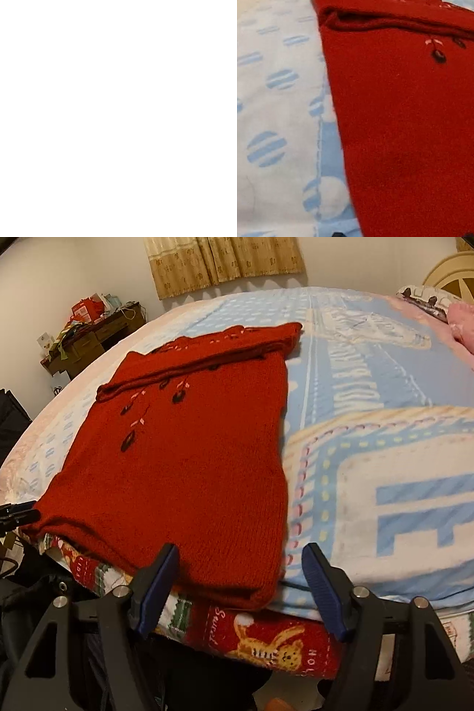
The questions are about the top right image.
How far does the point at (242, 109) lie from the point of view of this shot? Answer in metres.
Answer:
0.157 metres.
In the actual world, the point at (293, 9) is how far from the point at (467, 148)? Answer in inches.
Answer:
12.1 inches.
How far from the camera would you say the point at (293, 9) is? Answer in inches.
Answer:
12.3 inches.
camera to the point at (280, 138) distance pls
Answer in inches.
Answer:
5.7 inches.
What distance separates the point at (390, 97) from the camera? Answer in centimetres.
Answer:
16.8 centimetres.
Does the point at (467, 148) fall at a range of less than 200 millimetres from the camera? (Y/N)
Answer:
Y.
